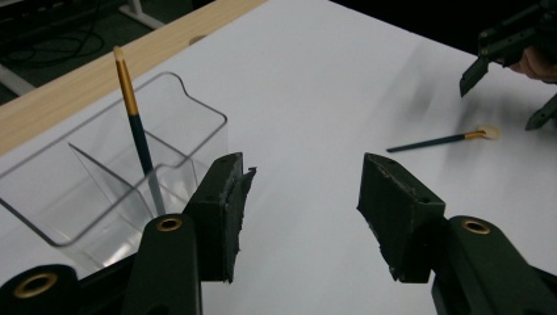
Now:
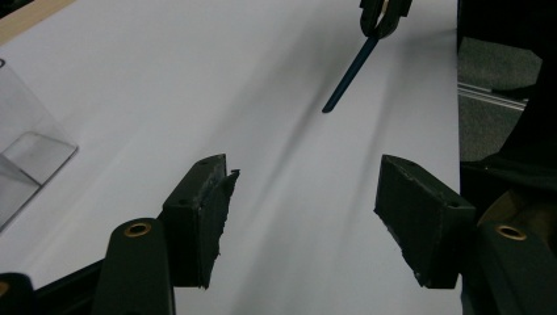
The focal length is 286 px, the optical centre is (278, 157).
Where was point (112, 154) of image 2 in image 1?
[256, 193]
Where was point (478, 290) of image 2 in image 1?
on the gripper
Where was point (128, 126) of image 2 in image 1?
[267, 168]
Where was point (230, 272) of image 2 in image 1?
out of view
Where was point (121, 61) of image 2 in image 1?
[256, 100]
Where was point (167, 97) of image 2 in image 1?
[299, 146]
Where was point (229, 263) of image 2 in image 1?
out of view
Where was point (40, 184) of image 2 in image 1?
hidden
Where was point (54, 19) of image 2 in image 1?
[197, 46]
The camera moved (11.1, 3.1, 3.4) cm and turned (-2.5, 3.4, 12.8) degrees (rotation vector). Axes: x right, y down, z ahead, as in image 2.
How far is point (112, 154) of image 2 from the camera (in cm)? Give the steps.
Same point in image 1: (256, 193)
Lens distortion: small
With the camera's turn undone = (256, 193) rotated by (2.5, -3.4, -12.8) degrees = (246, 187)
Disparity in x = 246 - 112 = 134 px
Pixels from centre = 246 - 278 = -32 px
Depth = (focal length * move right - pixels from centre * move ahead) / disparity = (286 * 11.1 - (-32) * 3.4) / 134 = (3174.6 - (-108.8)) / 134 = 3283.4 / 134 = 24.5 cm
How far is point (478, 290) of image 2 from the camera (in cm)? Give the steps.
Same point in image 1: it moves with the camera, so can't triangulate
Depth: about 6.2 cm
